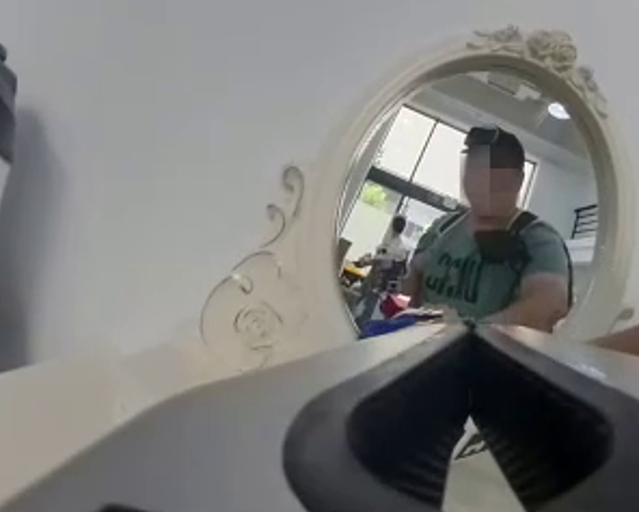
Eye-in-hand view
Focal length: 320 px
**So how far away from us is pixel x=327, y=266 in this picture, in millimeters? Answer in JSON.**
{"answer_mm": 483}

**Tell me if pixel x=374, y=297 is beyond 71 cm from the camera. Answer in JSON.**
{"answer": false}

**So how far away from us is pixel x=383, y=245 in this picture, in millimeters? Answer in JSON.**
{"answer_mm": 524}

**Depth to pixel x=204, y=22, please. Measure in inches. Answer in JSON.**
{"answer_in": 21.4}

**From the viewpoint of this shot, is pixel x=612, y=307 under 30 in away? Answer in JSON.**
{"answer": true}

